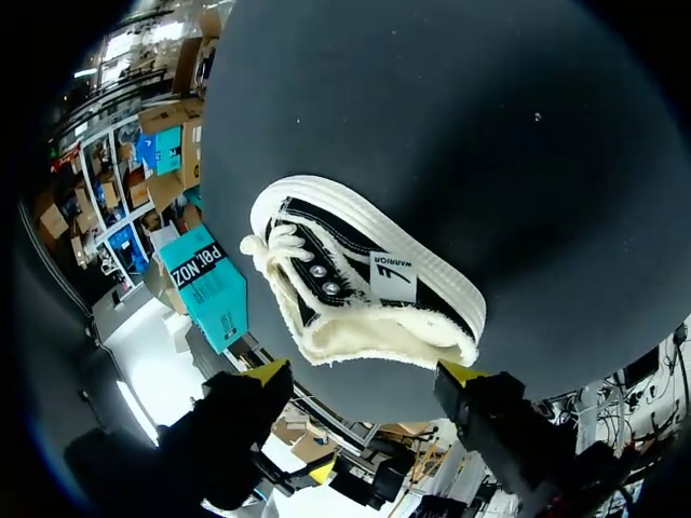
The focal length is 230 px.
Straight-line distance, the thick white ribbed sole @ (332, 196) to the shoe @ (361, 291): 9 cm.
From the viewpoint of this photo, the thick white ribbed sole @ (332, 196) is 19 cm away.
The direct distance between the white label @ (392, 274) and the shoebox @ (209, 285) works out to 44 cm.
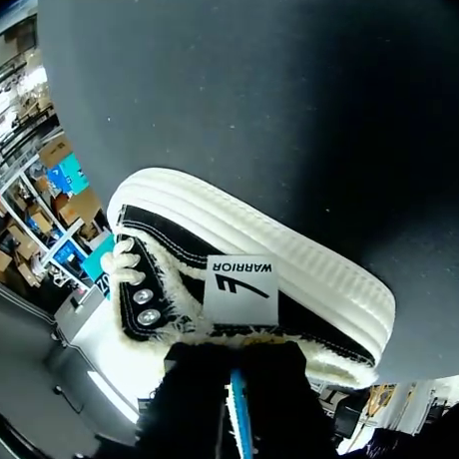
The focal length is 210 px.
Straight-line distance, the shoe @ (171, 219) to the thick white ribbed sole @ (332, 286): 10 cm.
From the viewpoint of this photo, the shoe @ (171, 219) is 13 cm away.
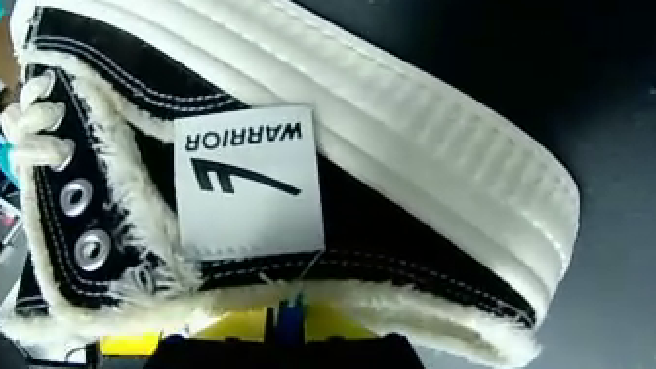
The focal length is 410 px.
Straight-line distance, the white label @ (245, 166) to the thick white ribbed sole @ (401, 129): 4 cm.
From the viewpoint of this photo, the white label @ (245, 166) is 10 cm away.
